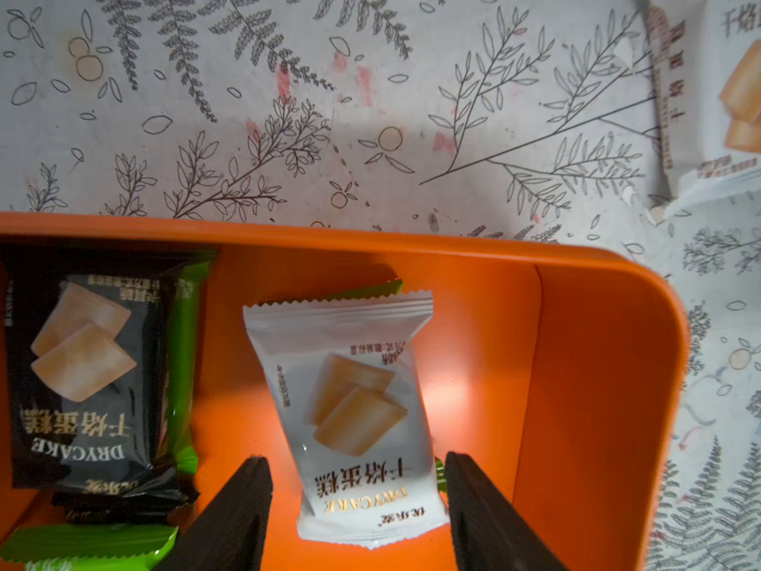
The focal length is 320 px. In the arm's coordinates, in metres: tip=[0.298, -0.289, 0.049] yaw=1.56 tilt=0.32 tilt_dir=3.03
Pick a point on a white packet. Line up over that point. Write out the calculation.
White packet: pixel (332, 349)
Where the gripper would land: (349, 454)
Gap right in the image ≈ -0.005 m
Gap up in the image ≈ 0.031 m
Image right, in the arm's axes = (cos(yaw), sin(yaw)) = (cos(1.56), sin(1.56)) = (0.011, 1.000)
Image up, in the arm's axes = (-sin(yaw), cos(yaw)) = (-1.000, 0.011)
Move = gap right × image right + gap up × image up = -0.005 × (0.011, 1.000) + 0.031 × (-1.000, 0.011) = (-0.031, -0.005) m
Target = tip + move = (0.298, -0.289) + (-0.031, -0.005) = (0.267, -0.294) m
Distance to move = √((-0.031)² + (-0.005)²) = 0.031 m
Lined up before moving (within 0.02 m)? 0.031 ≥ 0.02, so no
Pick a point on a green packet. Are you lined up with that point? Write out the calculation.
Green packet: pixel (50, 548)
Where the gripper would land: (349, 454)
Gap right in the image ≈ -0.098 m
Gap up in the image ≈ -0.029 m
Image right, in the arm's axes = (cos(yaw), sin(yaw)) = (cos(1.56), sin(1.56)) = (0.011, 1.000)
Image up, in the arm's axes = (-sin(yaw), cos(yaw)) = (-1.000, 0.011)
Move = gap right × image right + gap up × image up = -0.098 × (0.011, 1.000) + (-0.029) × (-1.000, 0.011) = (0.028, -0.098) m
Target = tip + move = (0.298, -0.289) + (0.028, -0.098) = (0.326, -0.387) m
Distance to move = √(0.028² + (-0.098)²) = 0.102 m
Lined up (within 0.02 m)? 0.102 ≥ 0.02, so no
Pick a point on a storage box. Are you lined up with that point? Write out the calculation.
Storage box: pixel (551, 346)
Where the gripper would land: (349, 454)
Gap right in the image ≈ 0.076 m
Gap up in the image ≈ 0.025 m
Image right, in the arm's axes = (cos(yaw), sin(yaw)) = (cos(1.56), sin(1.56)) = (0.011, 1.000)
Image up, in the arm's axes = (-sin(yaw), cos(yaw)) = (-1.000, 0.011)
Move = gap right × image right + gap up × image up = 0.076 × (0.011, 1.000) + 0.025 × (-1.000, 0.011) = (-0.024, 0.076) m
Target = tip + move = (0.298, -0.289) + (-0.024, 0.076) = (0.274, -0.213) m
Distance to move = √((-0.024)² + 0.076²) = 0.080 m
Lined up (within 0.02 m)? 0.080 ≥ 0.02, so no
